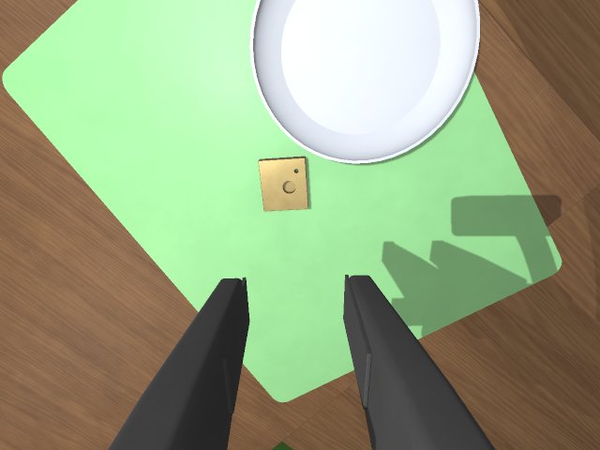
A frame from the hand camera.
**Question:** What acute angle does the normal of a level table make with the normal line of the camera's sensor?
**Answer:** roughly 20°

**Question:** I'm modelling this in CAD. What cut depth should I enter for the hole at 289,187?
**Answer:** roughly 1.0 centimetres

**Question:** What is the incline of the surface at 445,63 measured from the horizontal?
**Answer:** roughly 28°

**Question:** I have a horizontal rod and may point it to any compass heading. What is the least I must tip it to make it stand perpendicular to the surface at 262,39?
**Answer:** roughly 45°

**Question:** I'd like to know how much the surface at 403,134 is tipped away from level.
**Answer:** roughly 36°

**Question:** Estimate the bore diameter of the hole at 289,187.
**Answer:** roughly 1.6 centimetres

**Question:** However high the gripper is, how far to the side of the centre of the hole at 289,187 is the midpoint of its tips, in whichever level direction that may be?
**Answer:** roughly 4.0 centimetres

